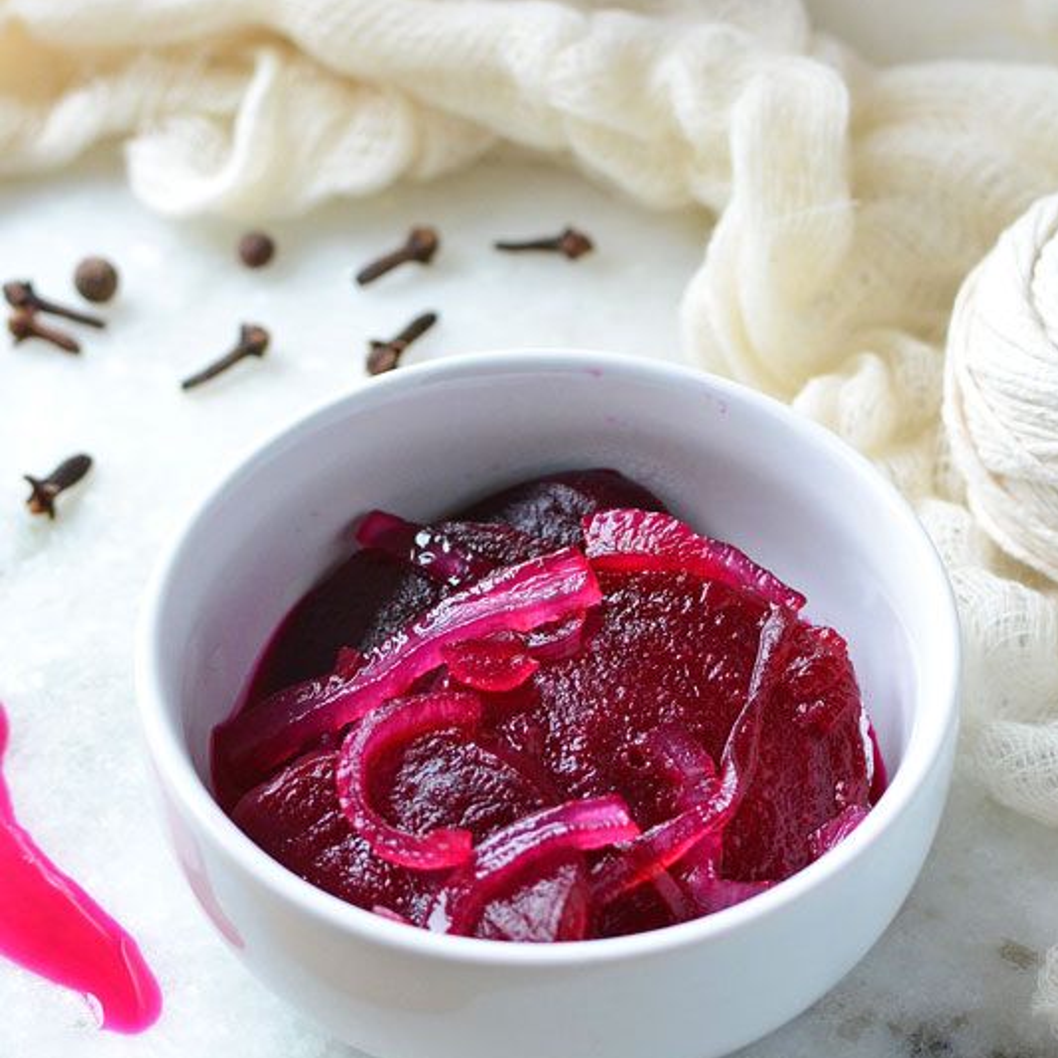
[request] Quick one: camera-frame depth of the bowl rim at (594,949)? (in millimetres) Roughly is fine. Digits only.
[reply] 392
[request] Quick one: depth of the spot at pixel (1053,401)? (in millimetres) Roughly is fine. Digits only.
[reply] 473
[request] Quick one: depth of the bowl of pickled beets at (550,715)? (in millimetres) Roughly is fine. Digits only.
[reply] 432
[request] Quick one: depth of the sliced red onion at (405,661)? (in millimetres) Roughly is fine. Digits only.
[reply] 438
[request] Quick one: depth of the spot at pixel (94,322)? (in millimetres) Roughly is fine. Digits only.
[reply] 548
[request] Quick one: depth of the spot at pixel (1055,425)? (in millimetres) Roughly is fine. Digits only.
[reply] 473
